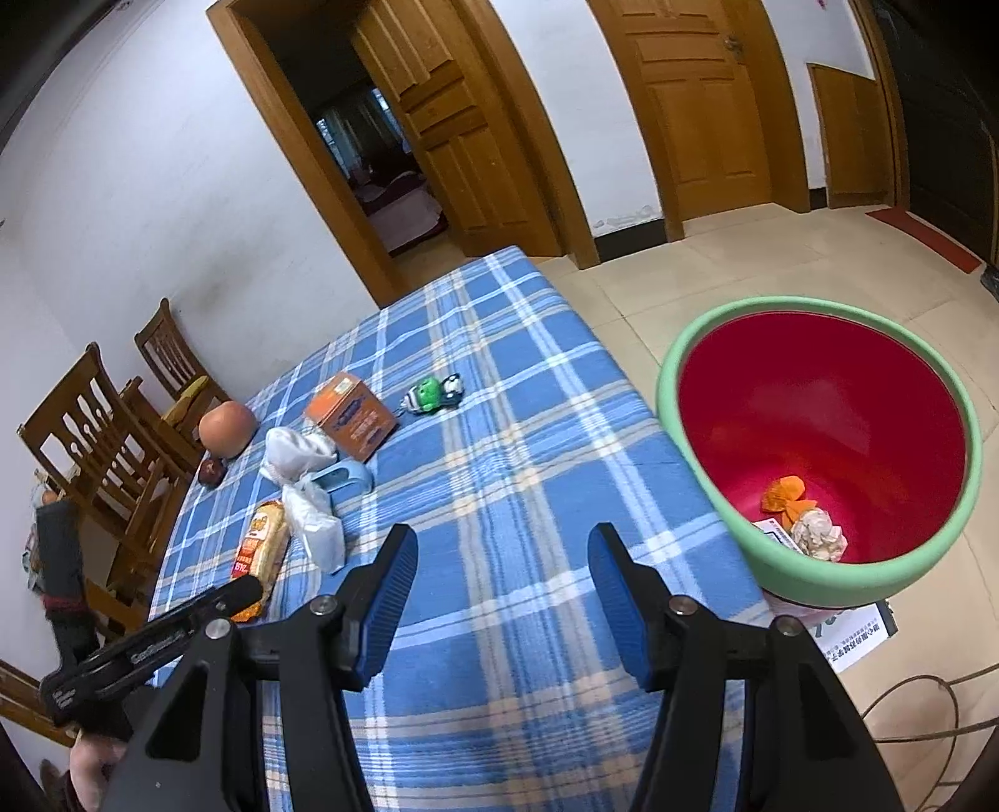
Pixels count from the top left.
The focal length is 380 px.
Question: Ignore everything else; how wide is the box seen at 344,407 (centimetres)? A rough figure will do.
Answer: Approximately 4 centimetres.

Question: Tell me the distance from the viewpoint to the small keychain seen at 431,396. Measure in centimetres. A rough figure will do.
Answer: The camera is 27 centimetres from the small keychain seen at 431,396.

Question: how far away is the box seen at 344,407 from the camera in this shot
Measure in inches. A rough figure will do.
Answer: About 10 inches from the camera.

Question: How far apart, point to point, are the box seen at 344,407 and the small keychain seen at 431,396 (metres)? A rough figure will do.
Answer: Looks like 0.06 metres.

